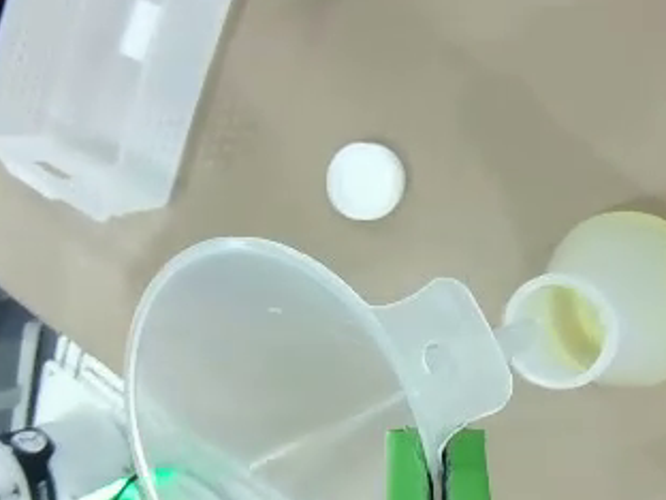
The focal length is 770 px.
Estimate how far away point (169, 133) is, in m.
0.587
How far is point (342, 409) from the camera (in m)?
0.193
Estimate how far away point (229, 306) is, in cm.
17.8
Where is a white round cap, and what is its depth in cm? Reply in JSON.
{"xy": [368, 176], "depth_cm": 52.6}
